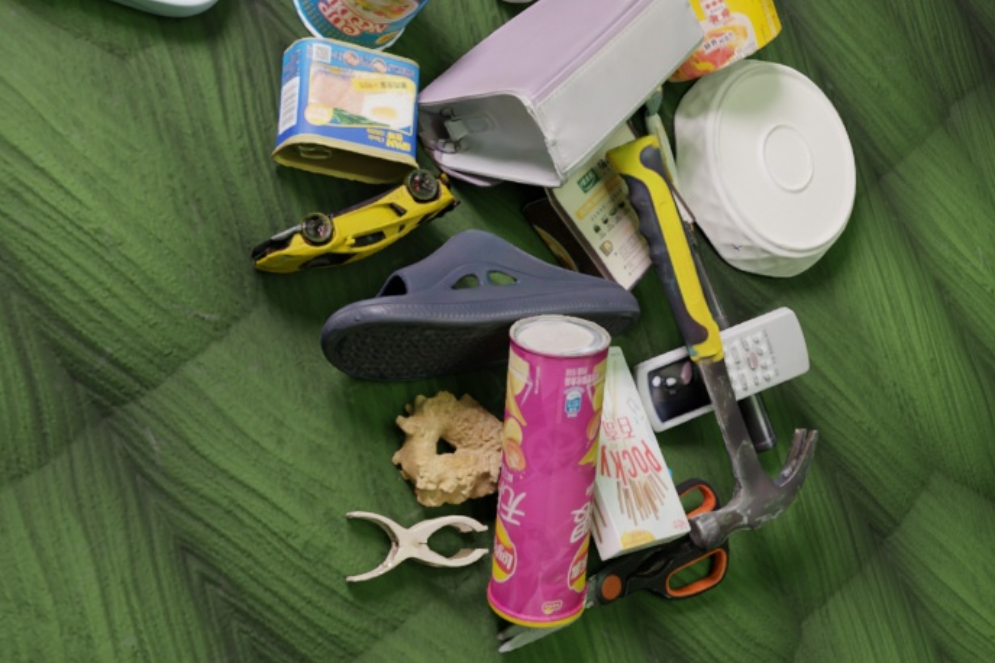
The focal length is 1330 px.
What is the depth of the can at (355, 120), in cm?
96.3
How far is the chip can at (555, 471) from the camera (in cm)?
92.8
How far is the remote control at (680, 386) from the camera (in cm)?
109.2
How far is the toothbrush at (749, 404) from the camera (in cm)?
111.4
